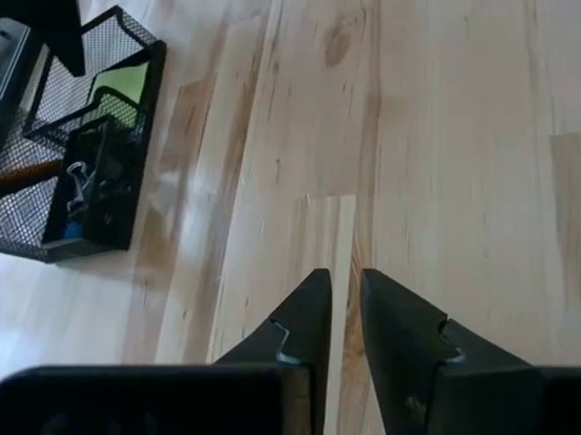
What is the distance between the camera and the spot at pixel (151, 256)? Give it in cm. 29.4
Say the depth of the spot at pixel (326, 323). Give it in cm. 8.0
The spot at pixel (149, 359) or the spot at pixel (9, 313), which one's closer? spot at pixel (149, 359)
What distance separates the spot at pixel (478, 193) from the camera? Give it in cm. 18.4
Which object has the greater depth, the spot at pixel (524, 311) or the spot at pixel (203, 241)? spot at pixel (203, 241)
I'm wondering how far the spot at pixel (524, 311) is from the spot at pixel (478, 193). Give it in cm. 5.8
